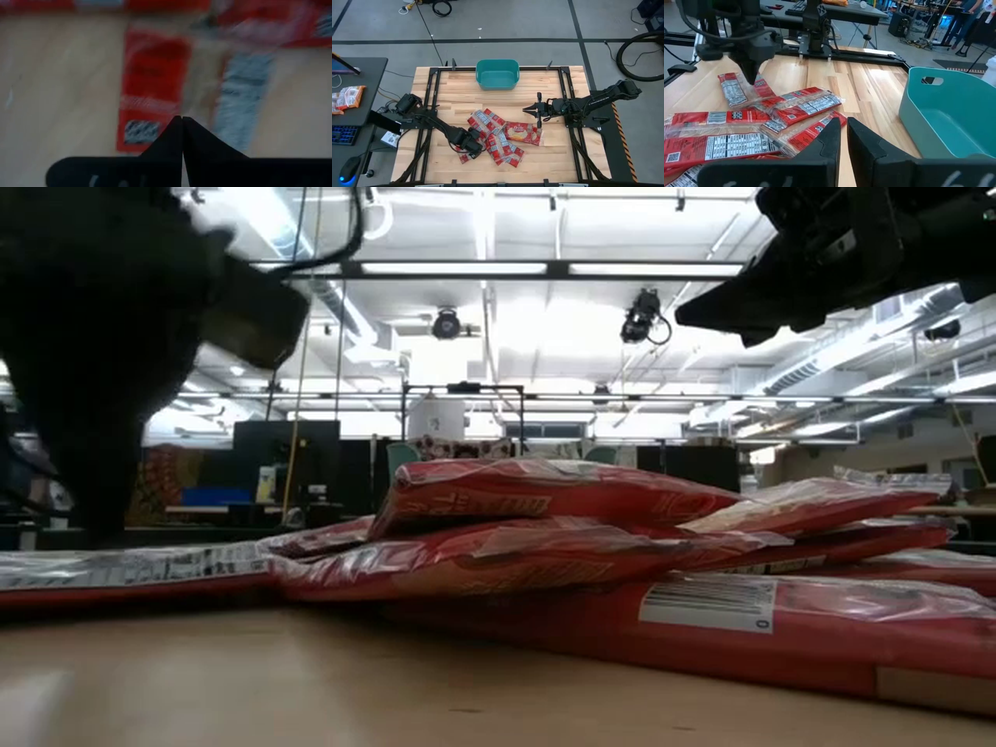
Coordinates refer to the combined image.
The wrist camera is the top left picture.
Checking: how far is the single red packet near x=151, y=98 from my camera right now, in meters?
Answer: Approximately 0.136 m
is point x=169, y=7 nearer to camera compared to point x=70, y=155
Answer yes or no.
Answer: Yes
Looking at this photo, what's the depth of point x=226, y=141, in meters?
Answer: Approximately 0.156 m
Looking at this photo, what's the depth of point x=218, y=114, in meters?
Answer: Approximately 0.150 m
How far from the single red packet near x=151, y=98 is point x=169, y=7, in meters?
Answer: Approximately 0.068 m
